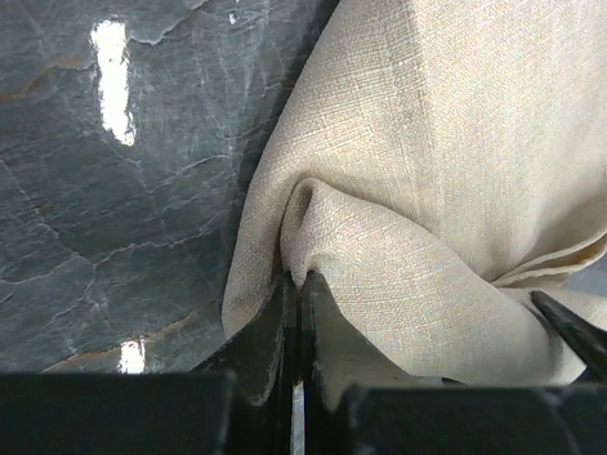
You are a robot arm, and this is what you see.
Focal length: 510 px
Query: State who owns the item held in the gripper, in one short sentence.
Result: I can't tell who owns it from the photo.
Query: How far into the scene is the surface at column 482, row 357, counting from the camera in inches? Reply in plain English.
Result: The depth is 7.8 in.
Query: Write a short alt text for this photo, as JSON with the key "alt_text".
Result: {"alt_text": "A dark gripper pinching a fold of beige cloth on a dark, veined stone-like surface"}
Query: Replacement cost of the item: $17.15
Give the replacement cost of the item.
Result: $17.15
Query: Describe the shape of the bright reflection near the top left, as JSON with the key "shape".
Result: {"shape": "elongated vertical strip"}
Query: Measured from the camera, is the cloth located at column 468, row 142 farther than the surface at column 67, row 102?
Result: yes
